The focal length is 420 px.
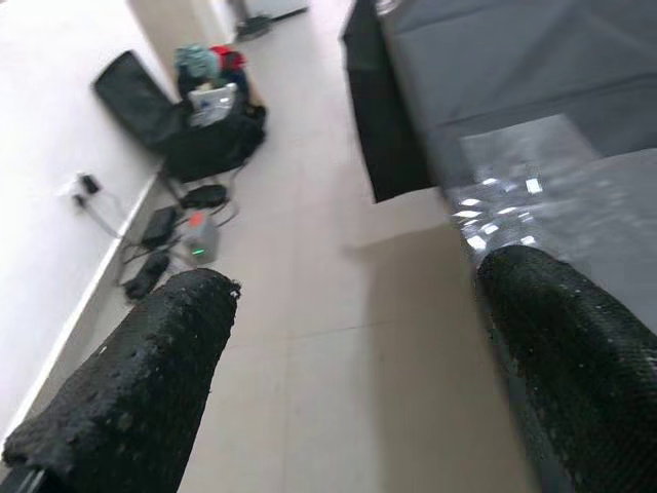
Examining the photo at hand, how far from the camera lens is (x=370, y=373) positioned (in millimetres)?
969

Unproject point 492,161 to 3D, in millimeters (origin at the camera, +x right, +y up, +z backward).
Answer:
(94, 52, -233)

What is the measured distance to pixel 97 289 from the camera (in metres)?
1.416

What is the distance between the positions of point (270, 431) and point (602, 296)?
0.969 metres

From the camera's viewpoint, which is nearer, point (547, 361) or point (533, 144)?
point (547, 361)

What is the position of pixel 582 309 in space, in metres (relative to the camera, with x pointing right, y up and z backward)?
(0.044, -0.009, -0.070)

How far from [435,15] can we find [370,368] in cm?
75.1

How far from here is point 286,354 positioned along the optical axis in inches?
42.37

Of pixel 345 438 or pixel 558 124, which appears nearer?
pixel 558 124

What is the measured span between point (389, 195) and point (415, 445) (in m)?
0.544

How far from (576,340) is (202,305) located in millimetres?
67

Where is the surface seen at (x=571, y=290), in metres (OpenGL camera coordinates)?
(0.044, -0.006, -0.075)

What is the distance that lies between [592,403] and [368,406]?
2.984 ft

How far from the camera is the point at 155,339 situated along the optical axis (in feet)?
0.225

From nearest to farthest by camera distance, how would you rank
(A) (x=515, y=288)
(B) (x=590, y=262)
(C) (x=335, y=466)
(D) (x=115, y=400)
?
1. (D) (x=115, y=400)
2. (A) (x=515, y=288)
3. (B) (x=590, y=262)
4. (C) (x=335, y=466)

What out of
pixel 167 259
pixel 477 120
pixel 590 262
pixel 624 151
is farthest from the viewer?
pixel 167 259

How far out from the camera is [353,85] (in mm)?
832

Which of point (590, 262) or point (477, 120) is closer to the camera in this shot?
point (590, 262)

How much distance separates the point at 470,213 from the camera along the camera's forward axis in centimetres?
21.1

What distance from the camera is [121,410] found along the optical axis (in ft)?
0.192

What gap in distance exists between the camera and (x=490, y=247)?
0.190 m

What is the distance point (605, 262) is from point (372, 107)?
0.740 meters

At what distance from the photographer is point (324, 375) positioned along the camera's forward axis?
100.0cm
